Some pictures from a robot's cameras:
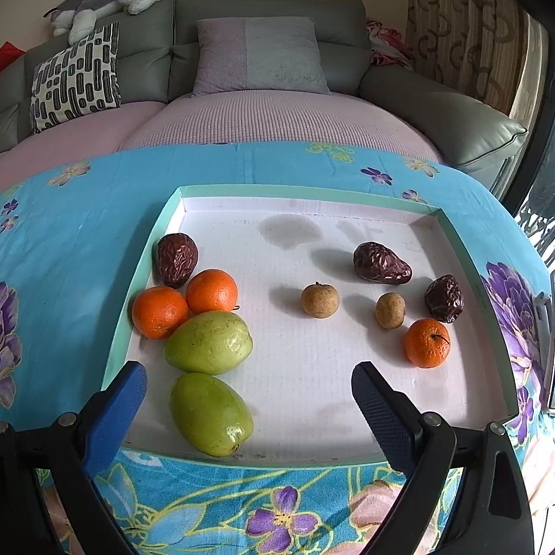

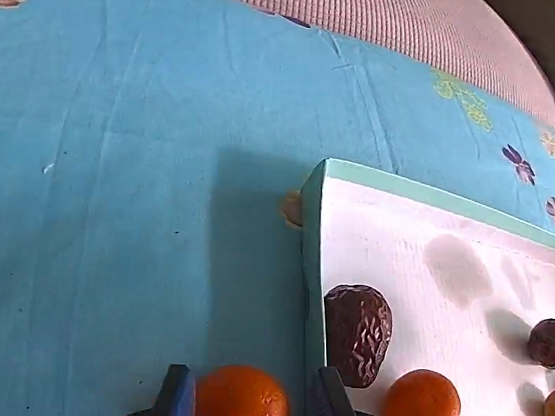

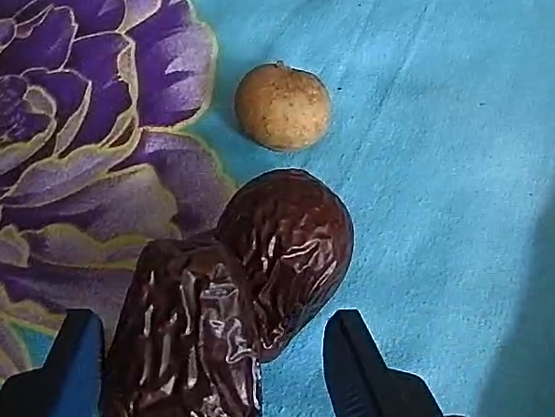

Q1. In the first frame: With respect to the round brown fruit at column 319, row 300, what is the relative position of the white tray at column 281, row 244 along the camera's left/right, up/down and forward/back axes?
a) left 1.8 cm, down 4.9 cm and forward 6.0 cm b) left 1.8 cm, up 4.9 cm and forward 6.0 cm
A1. b) left 1.8 cm, up 4.9 cm and forward 6.0 cm

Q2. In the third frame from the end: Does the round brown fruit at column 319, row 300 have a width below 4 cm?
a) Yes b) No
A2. a) Yes

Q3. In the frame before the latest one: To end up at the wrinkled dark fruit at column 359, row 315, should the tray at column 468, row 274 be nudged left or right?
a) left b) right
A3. a) left

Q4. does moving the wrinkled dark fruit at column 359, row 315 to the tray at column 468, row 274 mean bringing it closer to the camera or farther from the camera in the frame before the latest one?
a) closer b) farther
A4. b) farther

